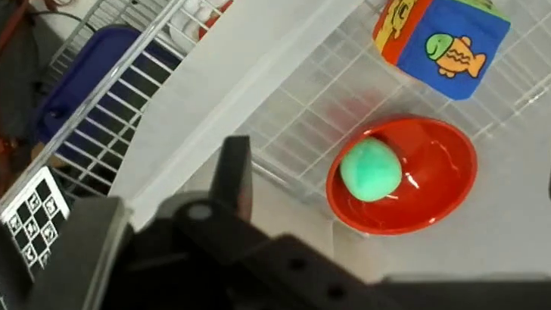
Input: Let's figure out how wide the red bowl located at x=437, y=171 is. (in millimeters) No need to be exact.
Output: It's about 170 millimeters across.
Input: Out of the red bowl located at x=437, y=171 and the cube located at x=451, y=39, which one is the farther away?
Output: The farther one is the red bowl.
Input: Judging from the image, how far is the cube located at x=451, y=39 from the red bowl located at x=437, y=171 in millimeters? No need to be exact.
Output: It's about 223 millimeters.
